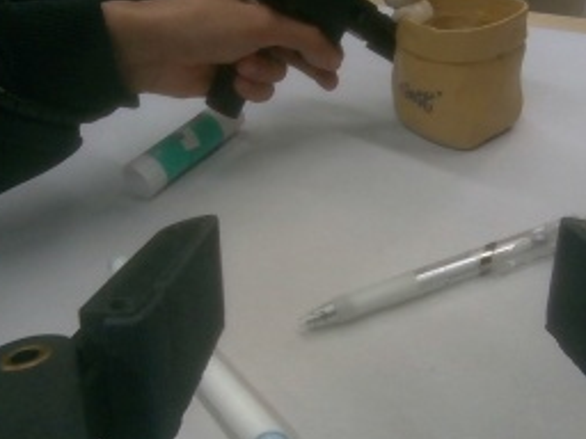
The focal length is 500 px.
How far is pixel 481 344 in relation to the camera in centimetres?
19.6

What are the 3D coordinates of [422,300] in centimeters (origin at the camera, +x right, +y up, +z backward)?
(5.8, -3.6, -22.0)

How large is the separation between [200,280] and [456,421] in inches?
5.11

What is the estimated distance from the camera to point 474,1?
1.000ft

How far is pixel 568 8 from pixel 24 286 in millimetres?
1896

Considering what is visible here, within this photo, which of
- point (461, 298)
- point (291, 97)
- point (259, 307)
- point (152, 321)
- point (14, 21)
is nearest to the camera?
point (152, 321)

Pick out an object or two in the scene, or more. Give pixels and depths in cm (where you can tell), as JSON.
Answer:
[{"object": "cup", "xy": [461, 76], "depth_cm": 27.3}, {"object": "clear pen", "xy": [429, 275]}, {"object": "green-and-white glue stick", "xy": [181, 152], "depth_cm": 34.0}]

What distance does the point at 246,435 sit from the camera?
7.11 inches

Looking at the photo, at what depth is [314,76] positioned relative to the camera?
0.334 meters

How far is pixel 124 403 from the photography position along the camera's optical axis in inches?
2.78

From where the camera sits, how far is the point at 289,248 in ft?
0.873

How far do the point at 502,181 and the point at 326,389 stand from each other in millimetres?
159

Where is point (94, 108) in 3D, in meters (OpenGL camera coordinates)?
(-0.112, 0.064, -0.295)

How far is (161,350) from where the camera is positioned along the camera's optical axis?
0.071 metres

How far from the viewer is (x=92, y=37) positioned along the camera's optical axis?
276mm

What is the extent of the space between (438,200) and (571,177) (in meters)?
0.076

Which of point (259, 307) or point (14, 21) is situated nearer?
point (259, 307)

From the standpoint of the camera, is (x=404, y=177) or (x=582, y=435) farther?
(x=404, y=177)
